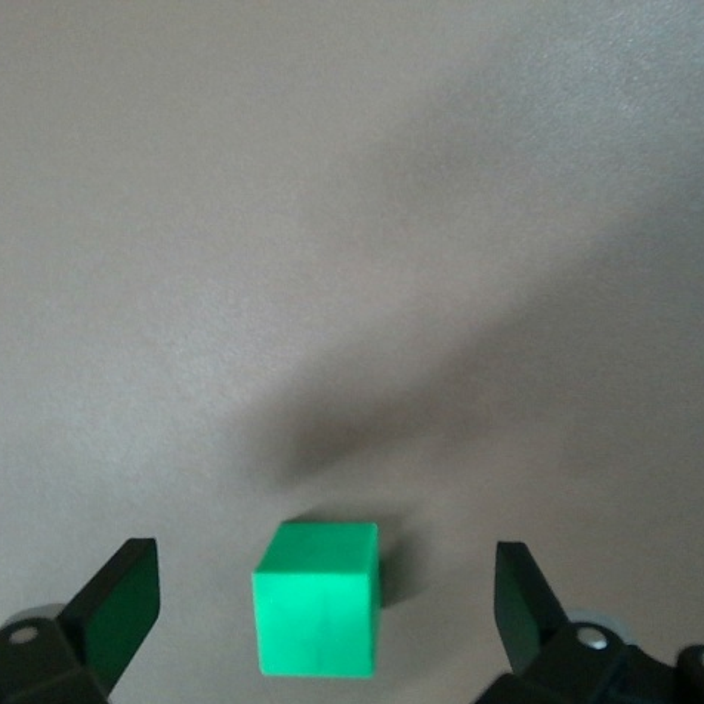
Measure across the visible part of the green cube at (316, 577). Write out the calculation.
True span ≈ 4.9 cm
Edges: (316, 522), (316, 675)
Apparent span = 675 − 522 = 153 px
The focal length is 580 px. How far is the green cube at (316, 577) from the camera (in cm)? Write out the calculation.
Depth = focal length × true span / apparent span = 580 × 4.9 / 153 = 18.6 cm
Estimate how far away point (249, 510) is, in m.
0.21
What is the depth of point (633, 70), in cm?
17.8
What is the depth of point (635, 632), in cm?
20.5
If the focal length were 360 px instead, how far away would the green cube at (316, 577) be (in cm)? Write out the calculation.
Depth = focal length × true span / apparent span = 360 × 4.9 / 153 = 11.5 cm
